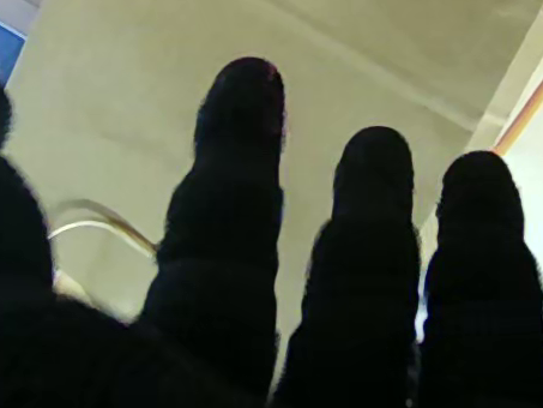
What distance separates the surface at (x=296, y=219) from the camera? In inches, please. approximately 10.5 inches
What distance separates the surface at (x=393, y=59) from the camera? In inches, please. approximately 9.7 inches
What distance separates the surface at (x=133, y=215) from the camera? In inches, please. approximately 11.8 inches
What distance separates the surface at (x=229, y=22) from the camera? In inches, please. approximately 10.8 inches
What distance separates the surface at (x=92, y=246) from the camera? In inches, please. approximately 12.2 inches
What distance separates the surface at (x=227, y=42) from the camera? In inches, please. approximately 10.8 inches
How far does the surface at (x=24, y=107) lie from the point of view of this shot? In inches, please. approximately 12.7 inches
